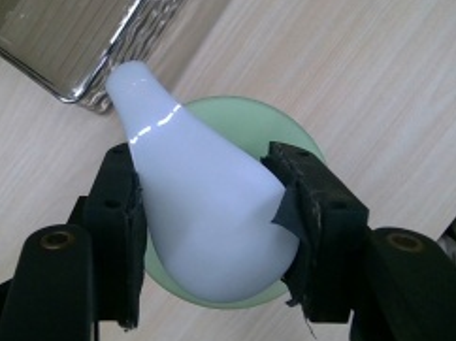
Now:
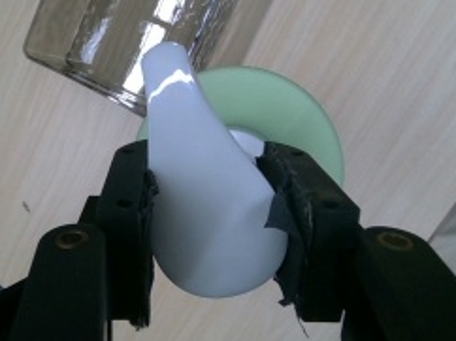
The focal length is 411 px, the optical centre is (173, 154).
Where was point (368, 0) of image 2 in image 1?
[347, 7]
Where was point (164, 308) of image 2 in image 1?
out of view
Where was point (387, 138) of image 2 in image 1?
[353, 169]
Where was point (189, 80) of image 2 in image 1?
moved
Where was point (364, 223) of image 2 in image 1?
hidden
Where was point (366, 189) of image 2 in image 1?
hidden
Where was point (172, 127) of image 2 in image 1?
moved
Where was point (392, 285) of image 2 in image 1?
on the gripper
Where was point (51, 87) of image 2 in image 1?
out of view
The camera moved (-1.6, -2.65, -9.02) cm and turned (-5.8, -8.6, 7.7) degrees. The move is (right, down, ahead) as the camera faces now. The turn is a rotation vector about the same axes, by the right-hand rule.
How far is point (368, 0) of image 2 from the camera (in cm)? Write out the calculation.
Match in image 1: (347, 7)
Lens distortion: small
With the camera's turn undone = (347, 7) rotated by (5.8, 8.6, -7.7) degrees = (408, -86)
Shift in y = -86 - 0 = -86 px
Pixels from centre = -86 - 154 = -240 px
Depth = (focal length · move down - pixels from centre · move ahead) / shift = (411 · (-2.65) - (-240) · (-9.02)) / (-86) = (-1089.15 - 2164.8) / (-86) = -3253.95 / (-86) = 37.8 cm
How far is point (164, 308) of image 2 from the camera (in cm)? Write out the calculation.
Match in image 1: out of view, so can't triangulate
Depth ≈ 46.0 cm
